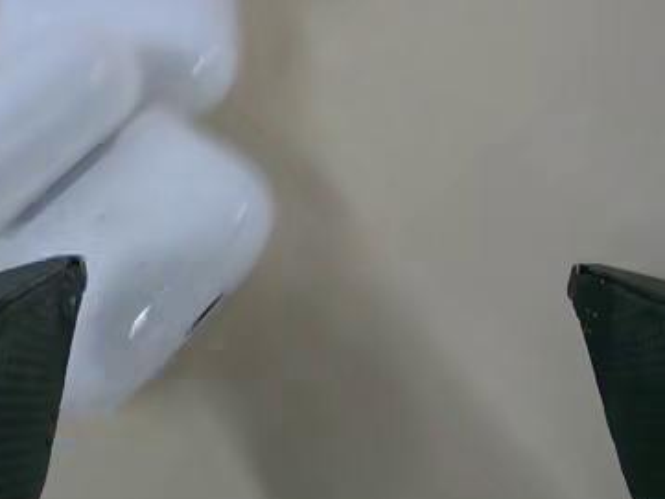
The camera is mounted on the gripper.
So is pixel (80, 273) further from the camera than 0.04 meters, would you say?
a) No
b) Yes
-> b) Yes
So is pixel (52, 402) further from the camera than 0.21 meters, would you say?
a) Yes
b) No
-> b) No
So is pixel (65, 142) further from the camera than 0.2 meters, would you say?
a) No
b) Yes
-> a) No
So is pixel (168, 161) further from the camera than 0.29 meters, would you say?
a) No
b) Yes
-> a) No
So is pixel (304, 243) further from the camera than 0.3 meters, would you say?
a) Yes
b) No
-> b) No
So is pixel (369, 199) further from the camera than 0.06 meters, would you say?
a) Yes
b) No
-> a) Yes
